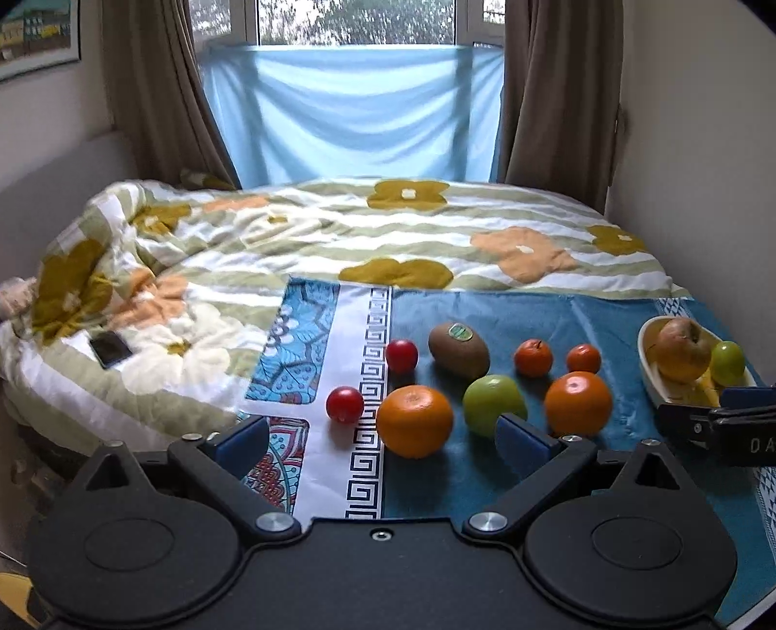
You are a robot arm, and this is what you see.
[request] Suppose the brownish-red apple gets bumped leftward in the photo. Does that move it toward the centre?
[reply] Yes
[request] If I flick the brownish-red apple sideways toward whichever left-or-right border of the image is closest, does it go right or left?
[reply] Right
